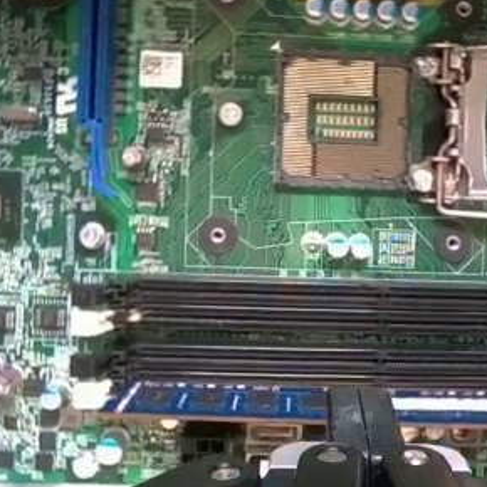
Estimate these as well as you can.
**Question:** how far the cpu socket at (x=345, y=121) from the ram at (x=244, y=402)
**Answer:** Approx. 9.1 cm

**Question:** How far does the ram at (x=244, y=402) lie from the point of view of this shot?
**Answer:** Approx. 19.6 cm

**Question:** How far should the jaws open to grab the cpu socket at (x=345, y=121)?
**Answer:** Approx. 4.0 cm

